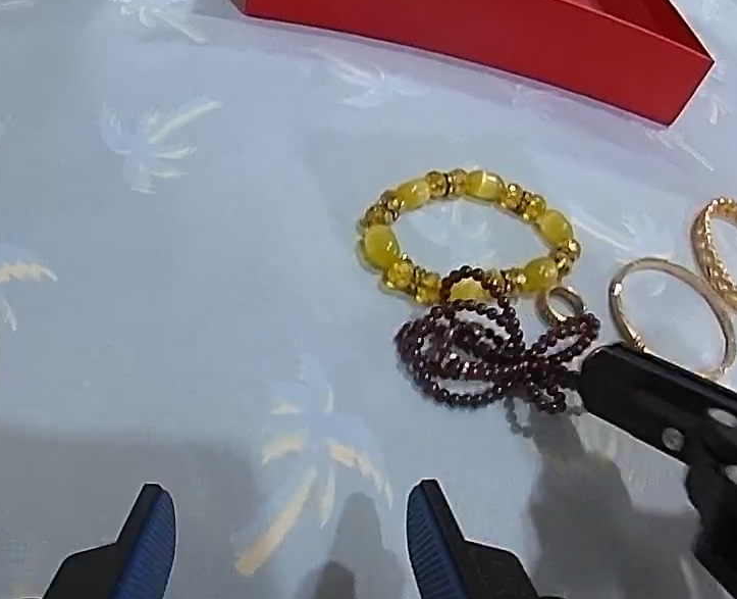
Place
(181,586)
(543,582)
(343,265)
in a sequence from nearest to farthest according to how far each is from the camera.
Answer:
(181,586) < (543,582) < (343,265)

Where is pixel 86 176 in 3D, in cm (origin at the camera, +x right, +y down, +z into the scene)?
(-9.0, -4.1, 18.6)

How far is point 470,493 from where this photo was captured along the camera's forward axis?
0.159 meters

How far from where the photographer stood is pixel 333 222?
20.1 centimetres

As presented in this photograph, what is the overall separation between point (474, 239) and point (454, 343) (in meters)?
0.048

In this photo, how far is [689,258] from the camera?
0.247m

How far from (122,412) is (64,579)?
6.6 centimetres

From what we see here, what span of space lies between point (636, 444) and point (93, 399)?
0.161m

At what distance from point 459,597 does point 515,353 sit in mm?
108

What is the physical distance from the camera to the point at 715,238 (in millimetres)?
261

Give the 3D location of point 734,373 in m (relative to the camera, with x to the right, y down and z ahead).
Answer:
(0.144, 0.026, 0.214)

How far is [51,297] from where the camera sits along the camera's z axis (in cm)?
15.7

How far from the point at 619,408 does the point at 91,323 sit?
14.0 centimetres

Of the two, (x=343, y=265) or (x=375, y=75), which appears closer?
(x=343, y=265)

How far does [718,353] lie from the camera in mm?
218

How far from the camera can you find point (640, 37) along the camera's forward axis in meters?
0.276

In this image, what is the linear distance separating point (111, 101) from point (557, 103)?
205 millimetres

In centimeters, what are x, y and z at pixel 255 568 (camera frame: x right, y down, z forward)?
(-2.5, 6.1, 13.2)

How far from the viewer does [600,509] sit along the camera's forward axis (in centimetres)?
16.6

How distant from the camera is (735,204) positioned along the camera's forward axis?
0.269m

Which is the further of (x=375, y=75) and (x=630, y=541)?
(x=375, y=75)

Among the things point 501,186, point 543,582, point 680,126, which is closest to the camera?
point 543,582

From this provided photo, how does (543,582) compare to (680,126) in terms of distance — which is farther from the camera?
(680,126)
